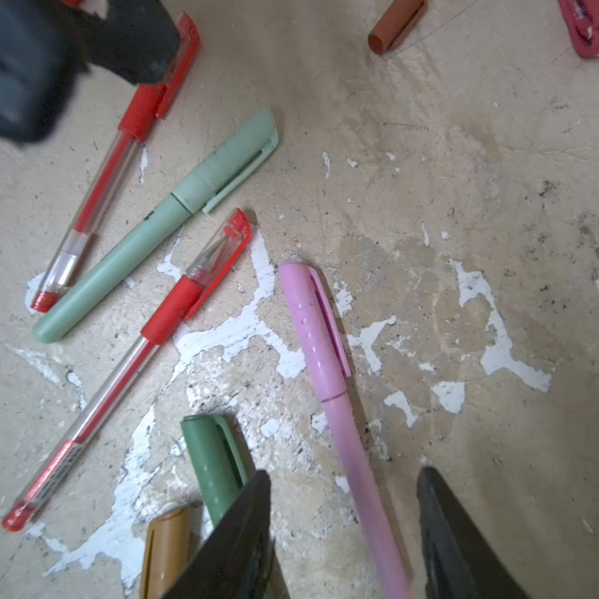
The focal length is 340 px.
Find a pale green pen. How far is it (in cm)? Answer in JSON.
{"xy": [244, 150], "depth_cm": 15.5}
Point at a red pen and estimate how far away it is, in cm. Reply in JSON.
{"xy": [221, 252], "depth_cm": 15.1}
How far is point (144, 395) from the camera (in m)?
0.147
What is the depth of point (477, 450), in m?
0.149
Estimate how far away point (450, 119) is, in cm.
17.4
